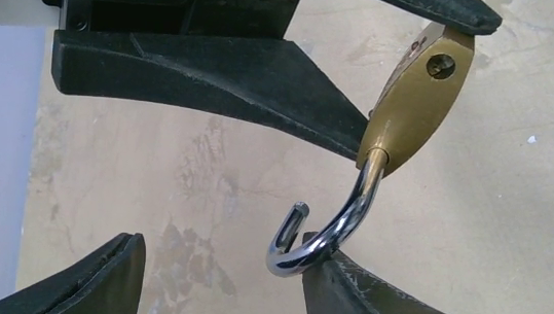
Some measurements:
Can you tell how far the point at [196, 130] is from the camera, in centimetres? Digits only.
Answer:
50.4
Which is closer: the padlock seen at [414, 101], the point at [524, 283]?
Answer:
padlock seen at [414, 101]
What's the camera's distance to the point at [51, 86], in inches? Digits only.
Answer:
27.6
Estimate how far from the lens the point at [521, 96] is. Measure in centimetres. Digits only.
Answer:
35.3
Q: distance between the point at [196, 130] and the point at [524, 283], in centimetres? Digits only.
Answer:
34.6
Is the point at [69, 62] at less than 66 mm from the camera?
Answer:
No.
